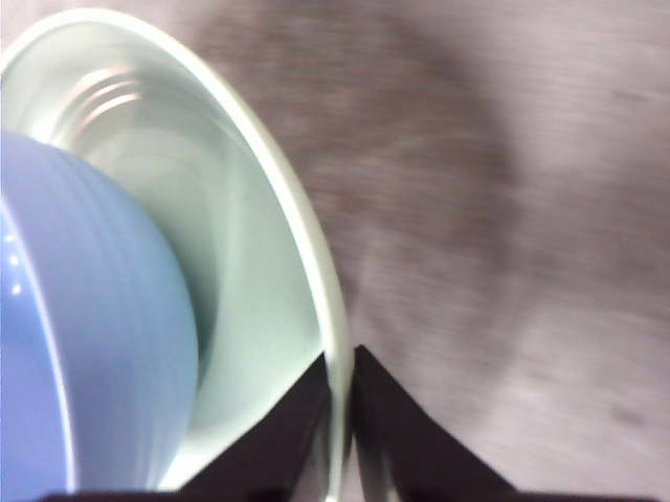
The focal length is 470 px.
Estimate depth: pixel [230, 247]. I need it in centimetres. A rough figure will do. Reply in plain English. The z-distance from the camera to pixel [230, 247] is 15 cm.
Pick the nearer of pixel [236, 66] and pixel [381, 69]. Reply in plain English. Weighing pixel [236, 66] against pixel [381, 69] for camera distance, the nearer is pixel [381, 69].
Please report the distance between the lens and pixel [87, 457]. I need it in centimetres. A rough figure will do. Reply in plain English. Pixel [87, 457] sits 10 cm from the camera.
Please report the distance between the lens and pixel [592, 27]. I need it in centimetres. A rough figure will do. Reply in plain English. Pixel [592, 27] is at a depth of 12 cm.
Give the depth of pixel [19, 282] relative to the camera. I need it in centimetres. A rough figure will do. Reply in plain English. The distance from the camera to pixel [19, 282] comes out to 17 cm.
